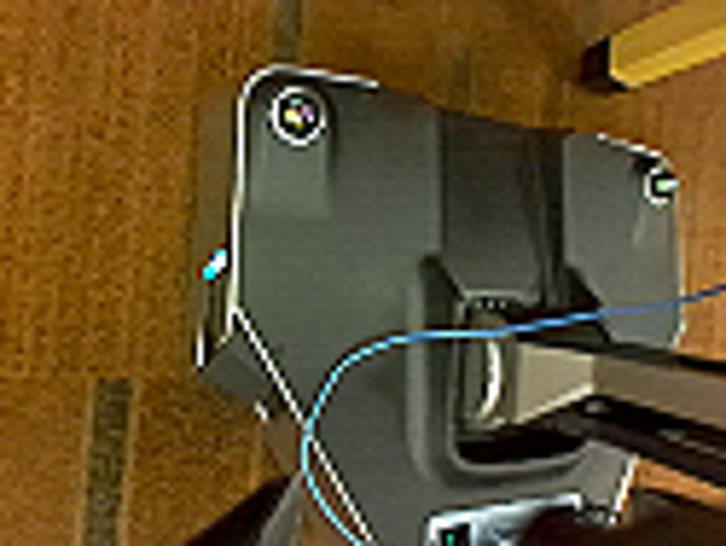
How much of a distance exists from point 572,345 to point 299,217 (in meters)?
0.286

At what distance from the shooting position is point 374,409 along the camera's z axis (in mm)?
540

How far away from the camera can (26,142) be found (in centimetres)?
70.3

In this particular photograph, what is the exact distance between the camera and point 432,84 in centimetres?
94.0

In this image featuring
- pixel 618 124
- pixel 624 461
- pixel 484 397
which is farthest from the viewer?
pixel 618 124

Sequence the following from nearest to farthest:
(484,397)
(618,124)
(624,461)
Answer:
(484,397) < (624,461) < (618,124)

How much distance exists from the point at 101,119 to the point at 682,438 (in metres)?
0.769

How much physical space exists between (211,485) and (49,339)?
12.17 inches

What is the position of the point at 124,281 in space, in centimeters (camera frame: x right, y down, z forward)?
(-33.3, 1.2, 74.6)

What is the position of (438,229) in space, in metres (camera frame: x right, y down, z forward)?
(0.085, -0.049, 0.592)

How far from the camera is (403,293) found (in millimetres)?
564

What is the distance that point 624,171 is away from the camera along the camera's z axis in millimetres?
726

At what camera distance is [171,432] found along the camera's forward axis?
771 mm

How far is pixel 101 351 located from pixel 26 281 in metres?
0.131

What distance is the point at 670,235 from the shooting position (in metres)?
0.757

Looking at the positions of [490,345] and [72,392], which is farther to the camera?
[72,392]

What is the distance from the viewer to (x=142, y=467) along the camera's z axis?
2.485 ft

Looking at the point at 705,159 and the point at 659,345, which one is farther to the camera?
the point at 705,159

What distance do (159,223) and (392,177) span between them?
37.3 cm

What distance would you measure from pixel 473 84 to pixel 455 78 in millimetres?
39

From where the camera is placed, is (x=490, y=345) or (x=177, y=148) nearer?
(x=490, y=345)

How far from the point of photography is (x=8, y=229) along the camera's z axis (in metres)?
0.697

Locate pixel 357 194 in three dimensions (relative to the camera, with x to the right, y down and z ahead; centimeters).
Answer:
(-0.6, -8.4, 56.0)
